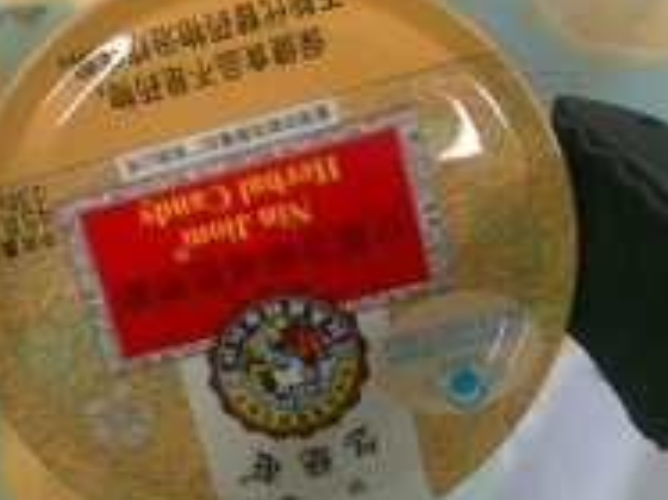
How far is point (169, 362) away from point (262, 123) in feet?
0.10

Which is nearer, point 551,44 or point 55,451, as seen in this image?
point 55,451

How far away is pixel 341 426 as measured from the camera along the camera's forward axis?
9.5 centimetres

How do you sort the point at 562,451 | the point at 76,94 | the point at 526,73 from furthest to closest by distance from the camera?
the point at 526,73, the point at 562,451, the point at 76,94

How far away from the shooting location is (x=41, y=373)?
0.09 meters

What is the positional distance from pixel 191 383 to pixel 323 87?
3.8cm

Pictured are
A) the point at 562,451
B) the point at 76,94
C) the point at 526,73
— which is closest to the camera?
the point at 76,94

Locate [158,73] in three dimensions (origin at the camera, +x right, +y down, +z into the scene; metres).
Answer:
(-0.020, -0.020, 0.086)

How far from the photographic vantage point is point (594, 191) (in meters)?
0.10

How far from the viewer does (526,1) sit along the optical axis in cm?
20.5

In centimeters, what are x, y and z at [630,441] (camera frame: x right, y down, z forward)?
(6.4, 4.2, 18.5)

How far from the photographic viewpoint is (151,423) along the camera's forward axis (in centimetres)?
9.2

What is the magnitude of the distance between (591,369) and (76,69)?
14.2 cm

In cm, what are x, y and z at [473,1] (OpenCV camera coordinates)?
(3.5, -6.4, 20.5)

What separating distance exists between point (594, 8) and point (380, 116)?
5.26 inches

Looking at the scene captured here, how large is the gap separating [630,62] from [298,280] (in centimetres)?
13.9

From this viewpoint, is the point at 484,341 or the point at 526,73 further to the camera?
the point at 526,73

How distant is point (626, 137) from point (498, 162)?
0.054ft

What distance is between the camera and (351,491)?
0.10 m

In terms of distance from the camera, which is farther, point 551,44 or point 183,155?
point 551,44

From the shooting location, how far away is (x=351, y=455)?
0.314 ft

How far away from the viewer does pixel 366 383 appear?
0.10 metres

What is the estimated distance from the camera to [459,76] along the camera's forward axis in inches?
3.61
